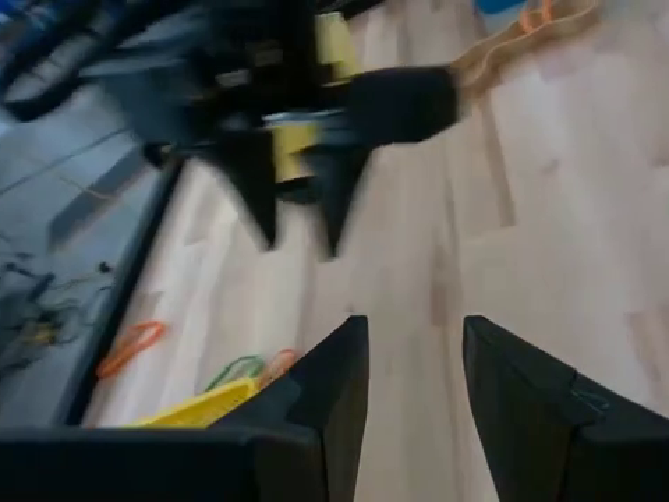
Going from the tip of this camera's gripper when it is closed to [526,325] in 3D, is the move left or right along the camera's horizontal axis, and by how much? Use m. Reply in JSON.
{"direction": "right", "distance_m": 0.092}

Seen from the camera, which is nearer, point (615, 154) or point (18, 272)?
point (615, 154)

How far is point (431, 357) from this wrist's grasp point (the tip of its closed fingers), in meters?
0.178

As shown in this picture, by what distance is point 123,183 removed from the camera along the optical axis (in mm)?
3152

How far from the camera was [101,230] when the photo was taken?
291.0 cm

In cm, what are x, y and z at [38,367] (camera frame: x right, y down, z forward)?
(-145.4, 57.6, 234.5)

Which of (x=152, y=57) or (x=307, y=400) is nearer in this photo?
(x=307, y=400)

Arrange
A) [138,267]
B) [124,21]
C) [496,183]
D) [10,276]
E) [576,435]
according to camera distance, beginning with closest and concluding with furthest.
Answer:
[576,435], [124,21], [496,183], [138,267], [10,276]

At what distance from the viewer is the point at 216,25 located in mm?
171

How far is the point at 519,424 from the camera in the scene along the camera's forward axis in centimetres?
7.2

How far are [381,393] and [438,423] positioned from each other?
43 millimetres

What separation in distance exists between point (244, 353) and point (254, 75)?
0.787ft

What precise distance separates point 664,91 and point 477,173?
13.7 cm

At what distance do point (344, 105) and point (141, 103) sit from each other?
0.080 metres

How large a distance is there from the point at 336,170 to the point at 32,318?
301.9cm

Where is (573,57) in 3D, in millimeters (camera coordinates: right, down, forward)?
(198, -160, 356)

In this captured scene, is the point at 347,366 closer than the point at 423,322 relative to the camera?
Yes

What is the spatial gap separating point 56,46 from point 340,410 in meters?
0.201

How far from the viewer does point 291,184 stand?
0.433m

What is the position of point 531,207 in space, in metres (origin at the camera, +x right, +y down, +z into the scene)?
(0.135, -0.030, 0.297)

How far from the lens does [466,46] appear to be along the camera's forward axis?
44.6 centimetres

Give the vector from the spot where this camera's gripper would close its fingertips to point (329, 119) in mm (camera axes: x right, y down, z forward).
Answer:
(-22, -81, 102)

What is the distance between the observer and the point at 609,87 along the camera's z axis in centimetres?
31.8

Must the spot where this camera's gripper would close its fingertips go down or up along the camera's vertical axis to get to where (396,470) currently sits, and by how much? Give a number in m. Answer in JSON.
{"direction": "down", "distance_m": 0.103}

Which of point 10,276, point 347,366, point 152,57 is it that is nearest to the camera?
point 347,366

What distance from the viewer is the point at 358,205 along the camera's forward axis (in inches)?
15.52

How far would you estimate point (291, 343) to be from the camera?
0.345 m
